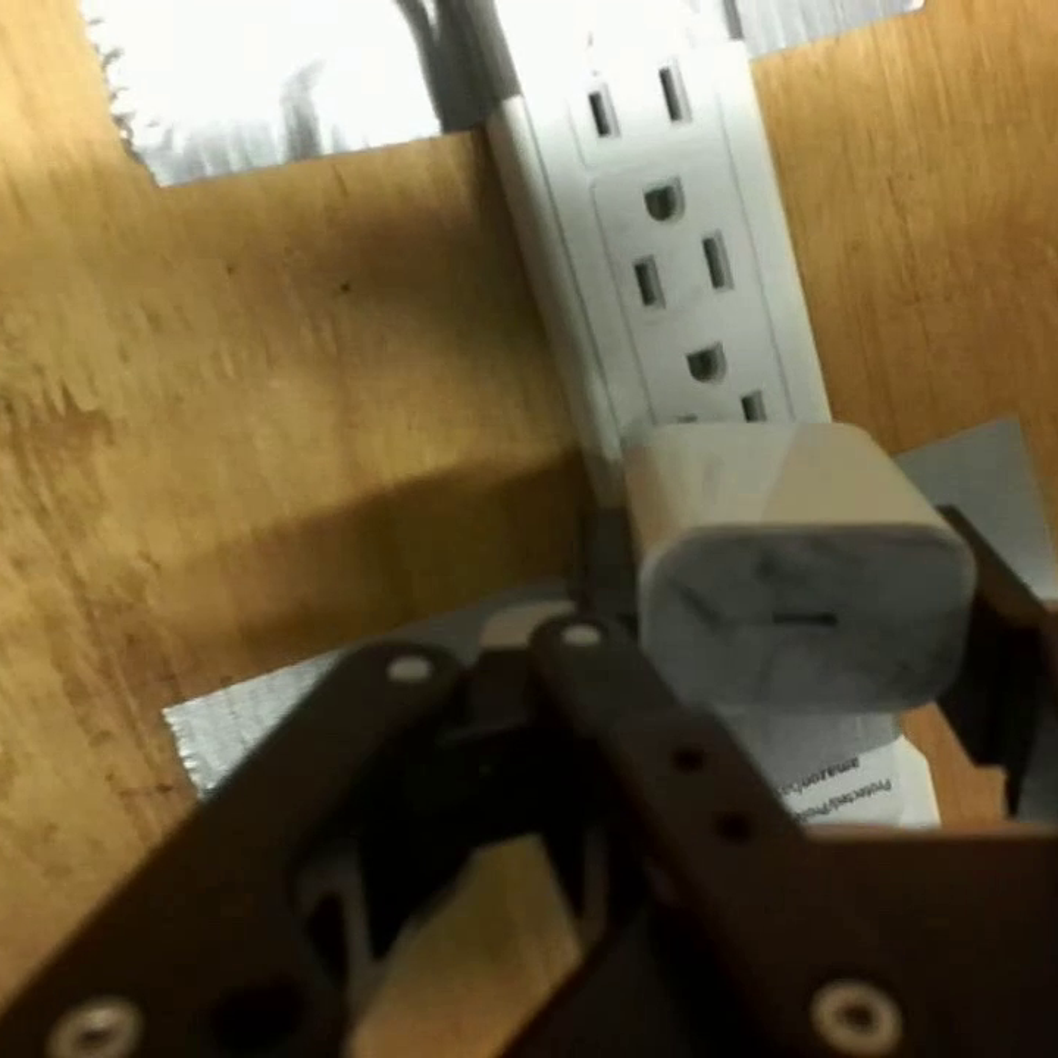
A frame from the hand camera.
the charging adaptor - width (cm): 4
